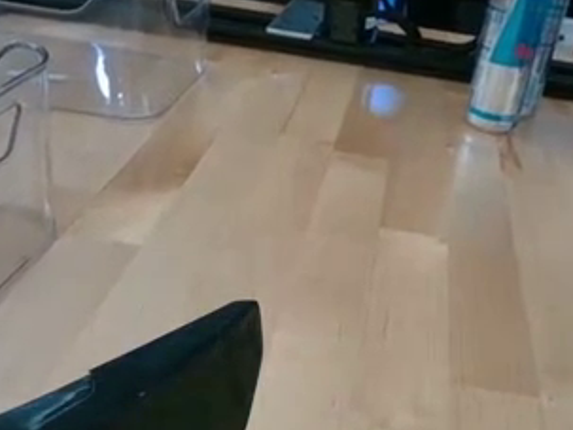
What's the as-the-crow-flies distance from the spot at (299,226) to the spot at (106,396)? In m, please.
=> 0.345 m
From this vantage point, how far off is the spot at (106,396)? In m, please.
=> 0.075 m
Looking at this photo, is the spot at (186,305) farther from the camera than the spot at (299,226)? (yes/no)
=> No
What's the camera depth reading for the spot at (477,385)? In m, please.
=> 0.306 m
